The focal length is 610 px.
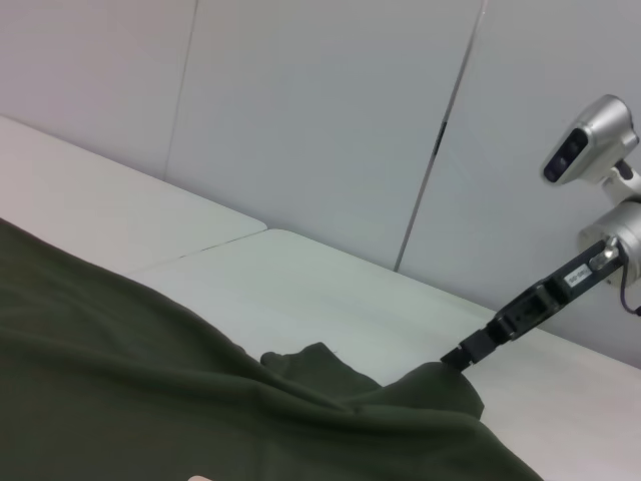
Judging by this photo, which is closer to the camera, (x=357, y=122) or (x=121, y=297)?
(x=121, y=297)

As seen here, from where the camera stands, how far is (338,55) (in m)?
0.787

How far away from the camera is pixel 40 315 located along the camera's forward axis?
0.452m

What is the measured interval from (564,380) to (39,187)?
620mm

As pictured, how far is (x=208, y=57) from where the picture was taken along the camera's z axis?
85.5cm

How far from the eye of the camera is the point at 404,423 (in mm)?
411

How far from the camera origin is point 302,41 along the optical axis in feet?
2.629

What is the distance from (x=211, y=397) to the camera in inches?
15.45

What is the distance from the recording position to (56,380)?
38.6 centimetres

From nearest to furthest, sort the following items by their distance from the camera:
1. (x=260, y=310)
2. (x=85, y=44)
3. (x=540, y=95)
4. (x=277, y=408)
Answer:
1. (x=277, y=408)
2. (x=260, y=310)
3. (x=540, y=95)
4. (x=85, y=44)

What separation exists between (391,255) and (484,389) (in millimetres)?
289

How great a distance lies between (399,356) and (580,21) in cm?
42.6

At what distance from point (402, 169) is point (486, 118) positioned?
118 mm

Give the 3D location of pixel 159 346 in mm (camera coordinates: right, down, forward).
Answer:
(-113, 75, 451)

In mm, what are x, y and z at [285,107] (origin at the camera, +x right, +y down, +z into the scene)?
(-37, -185, 825)

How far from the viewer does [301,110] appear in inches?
32.19

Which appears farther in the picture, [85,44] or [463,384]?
[85,44]

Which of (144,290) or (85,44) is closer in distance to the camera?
(144,290)

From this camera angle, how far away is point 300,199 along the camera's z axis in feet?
2.751

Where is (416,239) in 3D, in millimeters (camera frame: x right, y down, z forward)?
(132, -6, 787)

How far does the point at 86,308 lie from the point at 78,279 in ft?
0.183

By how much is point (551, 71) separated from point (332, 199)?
30.6 cm

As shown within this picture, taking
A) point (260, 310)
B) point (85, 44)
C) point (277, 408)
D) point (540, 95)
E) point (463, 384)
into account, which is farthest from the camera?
point (85, 44)
